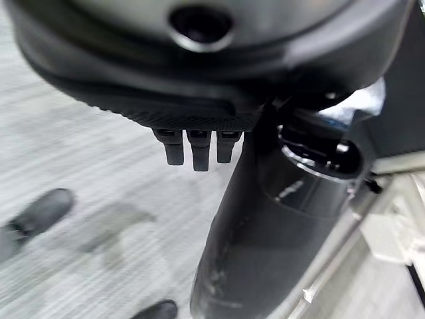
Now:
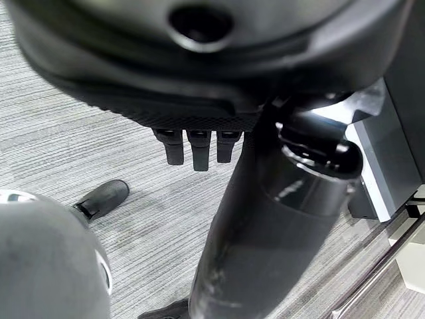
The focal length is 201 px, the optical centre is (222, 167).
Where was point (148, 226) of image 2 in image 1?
[101, 235]
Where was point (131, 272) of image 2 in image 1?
[87, 289]
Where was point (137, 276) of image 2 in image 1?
[94, 292]
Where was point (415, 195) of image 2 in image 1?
[371, 169]
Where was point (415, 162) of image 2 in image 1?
[367, 138]
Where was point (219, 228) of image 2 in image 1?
on the gripper
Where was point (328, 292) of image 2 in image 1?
hidden
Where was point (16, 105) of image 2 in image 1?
out of view
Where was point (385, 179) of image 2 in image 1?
hidden
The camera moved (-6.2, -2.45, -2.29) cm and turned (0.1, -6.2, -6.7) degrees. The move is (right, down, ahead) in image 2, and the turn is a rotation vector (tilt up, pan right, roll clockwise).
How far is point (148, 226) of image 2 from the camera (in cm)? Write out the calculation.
In image 1: (101, 235)
Lens distortion: small
Corrected for the turn = (101, 235) rotated by (-0.1, 6.2, 6.7) degrees = (122, 219)
Disparity in x = 122 − 148 = -26 px
Pixels from centre = 122 − 222 = -100 px
Depth = (focal length × move right − pixels from centre × move ahead) ÷ disparity = (201 × (-6.2) − (-100) × (-2.29)) ÷ (-26) = (-1246.2 − 229) ÷ (-26) = -1475.2 ÷ (-26) = 56.7 cm
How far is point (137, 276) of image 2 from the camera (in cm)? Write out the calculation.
In image 1: (94, 292)
Lens distortion: small
Corrected for the turn = (94, 292) rotated by (-0.1, 6.2, 6.7) degrees = (110, 271)
Disparity in x = 110 − 137 = -27 px
Pixels from centre = 110 − 222 = -112 px
Depth = (focal length × move right − pixels from centre × move ahead) ÷ disparity = (201 × (-6.2) − (-112) × (-2.29)) ÷ (-27) = (-1246.2 − 256.48) ÷ (-27) = -1502.68 ÷ (-27) = 55.7 cm
